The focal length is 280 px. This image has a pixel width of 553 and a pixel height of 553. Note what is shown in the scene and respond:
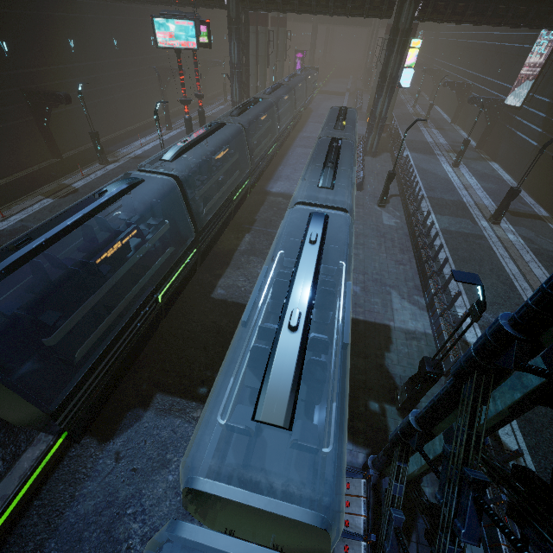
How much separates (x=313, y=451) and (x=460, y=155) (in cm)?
3054

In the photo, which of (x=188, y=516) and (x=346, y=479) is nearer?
(x=346, y=479)

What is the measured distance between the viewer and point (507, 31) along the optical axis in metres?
31.3

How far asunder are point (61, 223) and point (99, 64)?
93.3 ft

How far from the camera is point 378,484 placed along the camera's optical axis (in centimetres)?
768

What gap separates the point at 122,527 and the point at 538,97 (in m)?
38.5

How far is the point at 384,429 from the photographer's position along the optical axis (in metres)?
8.77

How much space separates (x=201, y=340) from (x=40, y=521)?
6809 mm

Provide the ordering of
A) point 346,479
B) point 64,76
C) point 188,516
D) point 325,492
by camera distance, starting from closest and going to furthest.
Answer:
point 325,492 → point 346,479 → point 188,516 → point 64,76

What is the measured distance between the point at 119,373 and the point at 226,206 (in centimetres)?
993

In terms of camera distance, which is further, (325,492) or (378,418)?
(378,418)

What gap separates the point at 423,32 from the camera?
230 ft

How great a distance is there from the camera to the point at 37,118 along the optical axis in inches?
834

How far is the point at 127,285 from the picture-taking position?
1095 cm

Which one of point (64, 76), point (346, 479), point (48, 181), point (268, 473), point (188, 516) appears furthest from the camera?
point (64, 76)

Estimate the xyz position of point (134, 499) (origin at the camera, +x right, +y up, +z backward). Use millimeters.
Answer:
(-4117, -6469, -8008)

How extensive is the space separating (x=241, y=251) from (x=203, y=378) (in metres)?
8.25

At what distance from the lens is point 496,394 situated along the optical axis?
14.8 ft

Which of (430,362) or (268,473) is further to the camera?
(430,362)

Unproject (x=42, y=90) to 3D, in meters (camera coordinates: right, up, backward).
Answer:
(-16.85, 13.43, -19.94)

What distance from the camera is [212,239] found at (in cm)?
1464

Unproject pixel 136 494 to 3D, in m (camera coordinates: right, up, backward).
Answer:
(-4.08, -6.39, -8.09)

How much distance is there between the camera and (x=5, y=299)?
7.46 meters
